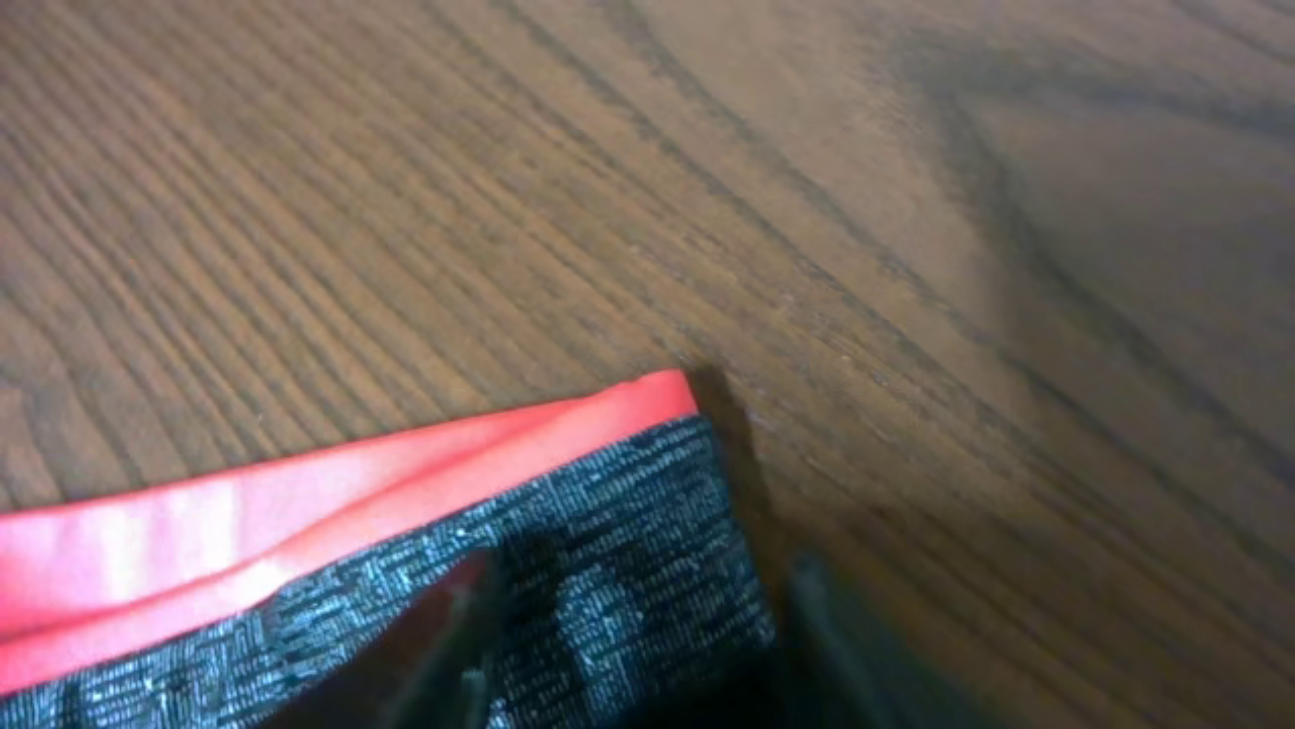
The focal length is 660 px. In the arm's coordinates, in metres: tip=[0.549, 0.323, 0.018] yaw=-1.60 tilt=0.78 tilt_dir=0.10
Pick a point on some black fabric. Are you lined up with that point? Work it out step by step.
Black fabric: pixel (640, 624)
Going straight down, the gripper lands at: (644, 602)
Gap right in the image ~ -0.001 m
Gap up in the image ~ -0.004 m
Image right, in the arm's axes = (cos(yaw), sin(yaw)) = (cos(-1.60), sin(-1.60)) = (-0.029, -1.000)
Image up, in the arm's axes = (-sin(yaw), cos(yaw)) = (1.000, -0.029)
Move = gap right * image right + gap up * image up = -0.001 * (-0.029, -1.000) + (-0.004) * (1.000, -0.029) = (-0.004, 0.001) m
Goal = tip + move = (0.549, 0.323) + (-0.004, 0.001) = (0.545, 0.324) m
Length of the move = sqrt((-0.004)**2 + 0.001**2) = 0.004 m
Lined up (within 0.02 m)? 0.004 < 0.02, so yes
